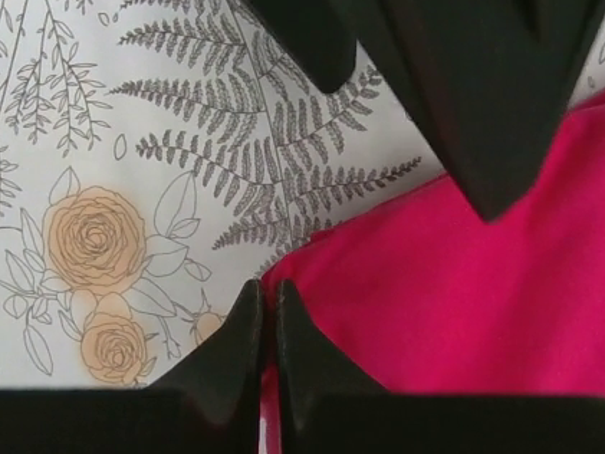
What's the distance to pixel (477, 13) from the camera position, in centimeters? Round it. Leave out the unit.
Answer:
8
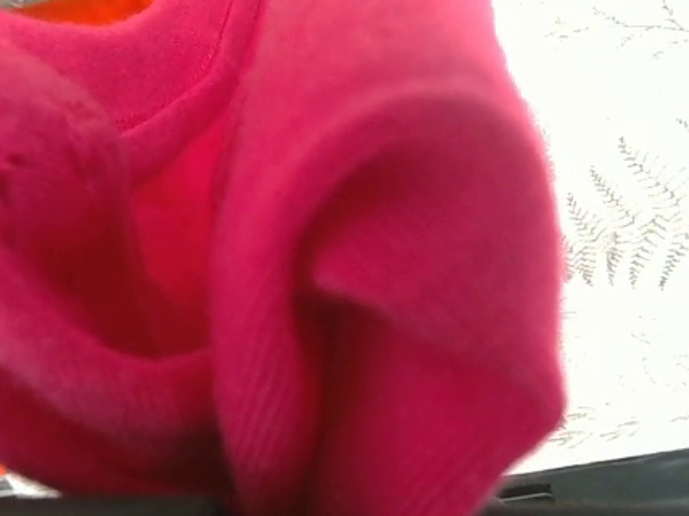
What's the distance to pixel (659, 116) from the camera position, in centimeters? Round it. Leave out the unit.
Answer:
32
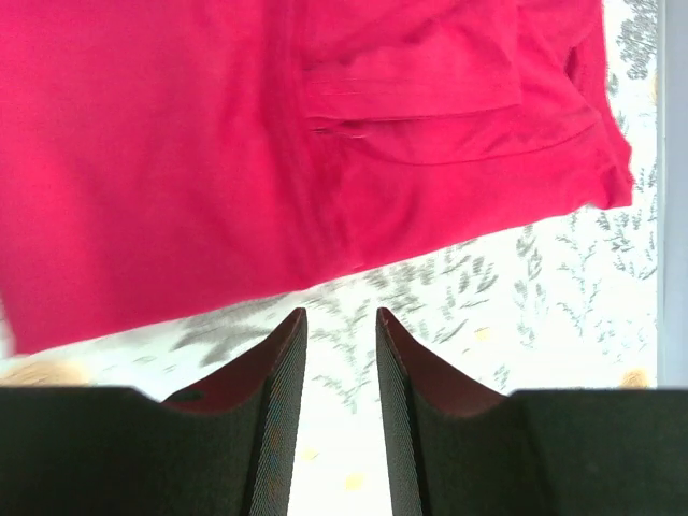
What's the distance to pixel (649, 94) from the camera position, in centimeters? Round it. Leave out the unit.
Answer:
34
